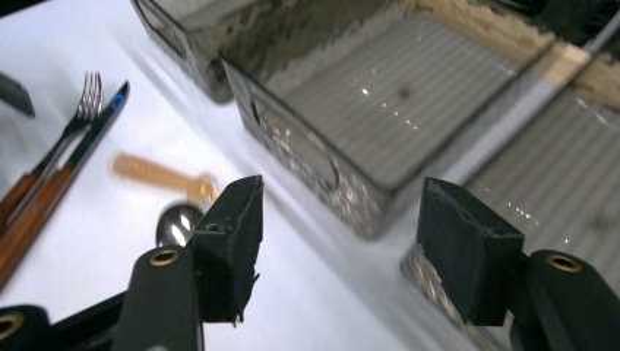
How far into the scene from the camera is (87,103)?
0.29 metres

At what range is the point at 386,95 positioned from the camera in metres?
0.29

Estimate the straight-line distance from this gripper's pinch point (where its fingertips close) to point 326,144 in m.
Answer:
0.06

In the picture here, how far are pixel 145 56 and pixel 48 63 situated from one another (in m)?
0.10

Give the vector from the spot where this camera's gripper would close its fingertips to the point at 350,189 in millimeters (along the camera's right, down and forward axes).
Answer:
(14, 1, 69)

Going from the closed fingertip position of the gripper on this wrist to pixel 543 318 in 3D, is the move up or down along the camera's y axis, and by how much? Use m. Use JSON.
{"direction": "down", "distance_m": 0.018}

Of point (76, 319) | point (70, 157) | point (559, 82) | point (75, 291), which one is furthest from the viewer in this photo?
point (559, 82)

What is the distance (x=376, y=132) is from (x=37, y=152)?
0.29 meters

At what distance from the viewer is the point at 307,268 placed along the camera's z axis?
21.1 cm

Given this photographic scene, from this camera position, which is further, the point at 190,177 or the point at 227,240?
the point at 190,177

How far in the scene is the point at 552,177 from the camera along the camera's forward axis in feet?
0.78

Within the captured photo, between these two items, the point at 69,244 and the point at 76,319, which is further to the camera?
the point at 69,244

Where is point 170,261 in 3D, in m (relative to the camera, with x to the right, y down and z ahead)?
(-0.029, 0.018, 0.065)

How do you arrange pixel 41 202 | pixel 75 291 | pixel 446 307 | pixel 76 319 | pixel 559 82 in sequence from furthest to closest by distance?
pixel 559 82 > pixel 41 202 > pixel 75 291 > pixel 446 307 > pixel 76 319

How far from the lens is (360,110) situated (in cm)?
28.1

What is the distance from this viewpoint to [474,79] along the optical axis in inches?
11.60

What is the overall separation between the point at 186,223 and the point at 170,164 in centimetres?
7.2

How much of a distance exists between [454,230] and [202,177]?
19.8cm

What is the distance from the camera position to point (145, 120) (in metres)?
0.29

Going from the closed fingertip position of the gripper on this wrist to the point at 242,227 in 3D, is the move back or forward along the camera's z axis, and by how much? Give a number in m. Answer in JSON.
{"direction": "back", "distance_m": 0.036}

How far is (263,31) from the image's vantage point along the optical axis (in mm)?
232

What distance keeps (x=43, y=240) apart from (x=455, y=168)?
31.2cm

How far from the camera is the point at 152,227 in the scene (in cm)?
23.2

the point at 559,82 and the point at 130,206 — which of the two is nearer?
the point at 130,206

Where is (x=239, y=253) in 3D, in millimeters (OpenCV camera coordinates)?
(-17, 18, 74)

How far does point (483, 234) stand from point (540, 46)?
0.31 m

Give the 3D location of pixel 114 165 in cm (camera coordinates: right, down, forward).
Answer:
(-15.1, -0.7, 24.5)
